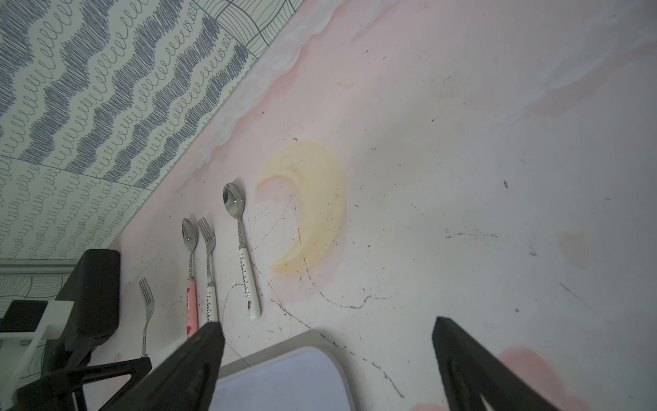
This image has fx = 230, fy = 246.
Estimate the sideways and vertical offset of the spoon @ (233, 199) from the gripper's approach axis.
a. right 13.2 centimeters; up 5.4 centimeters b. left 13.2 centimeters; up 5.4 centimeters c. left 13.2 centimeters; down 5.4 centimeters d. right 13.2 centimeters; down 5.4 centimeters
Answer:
c
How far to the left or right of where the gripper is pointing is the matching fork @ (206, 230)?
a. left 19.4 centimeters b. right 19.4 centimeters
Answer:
a
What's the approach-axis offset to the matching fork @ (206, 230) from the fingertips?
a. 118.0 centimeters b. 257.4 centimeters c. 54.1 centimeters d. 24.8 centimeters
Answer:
d
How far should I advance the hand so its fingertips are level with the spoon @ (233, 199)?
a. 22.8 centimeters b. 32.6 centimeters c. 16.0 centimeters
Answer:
a
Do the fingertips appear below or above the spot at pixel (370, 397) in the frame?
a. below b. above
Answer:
b
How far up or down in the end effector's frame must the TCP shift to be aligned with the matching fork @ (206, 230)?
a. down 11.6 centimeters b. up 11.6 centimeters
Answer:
a
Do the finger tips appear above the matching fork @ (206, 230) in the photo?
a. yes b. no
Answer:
b
